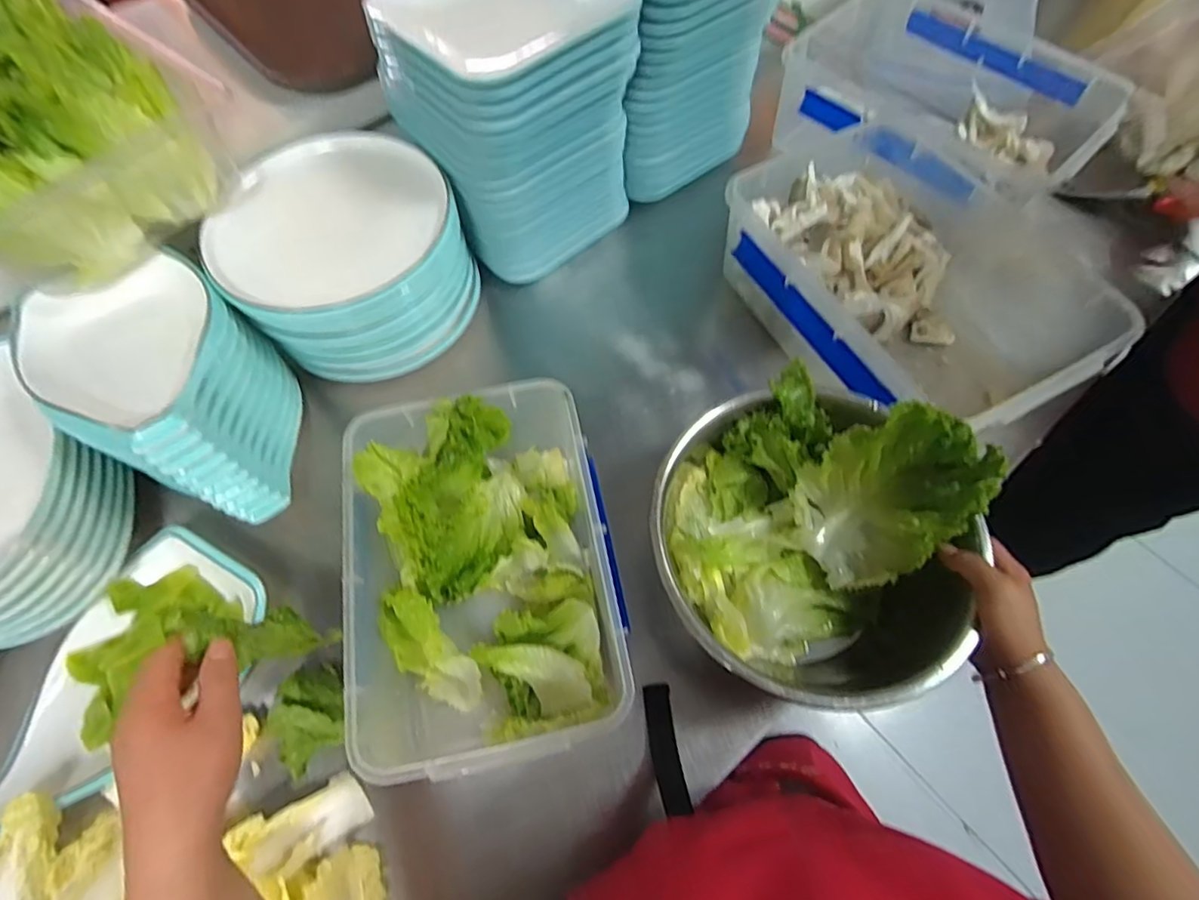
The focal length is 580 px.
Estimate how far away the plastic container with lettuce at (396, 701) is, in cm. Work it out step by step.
Endpoints: (490, 386), (487, 770)
Actual size ~ 34.9 cm
Apparent size = sqrt((490 - 487)**2 + (770 - 386)**2) = 384 px
Distance = focal length * actual size / apparent size = 580 * 34.9 / 384 = 52.7 cm
